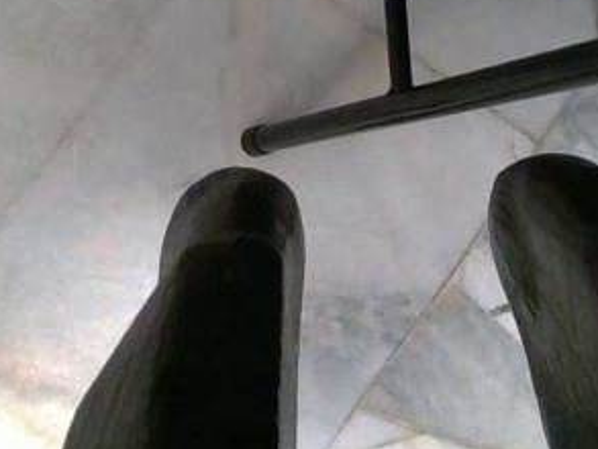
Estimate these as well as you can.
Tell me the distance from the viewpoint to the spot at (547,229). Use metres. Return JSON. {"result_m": 0.09}
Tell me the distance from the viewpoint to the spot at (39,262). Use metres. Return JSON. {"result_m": 0.65}
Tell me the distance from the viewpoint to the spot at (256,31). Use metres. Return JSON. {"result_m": 0.65}
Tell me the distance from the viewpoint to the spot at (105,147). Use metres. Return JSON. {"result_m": 0.65}
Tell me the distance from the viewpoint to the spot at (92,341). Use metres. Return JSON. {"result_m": 0.65}
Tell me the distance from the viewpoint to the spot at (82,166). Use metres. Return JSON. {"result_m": 0.65}
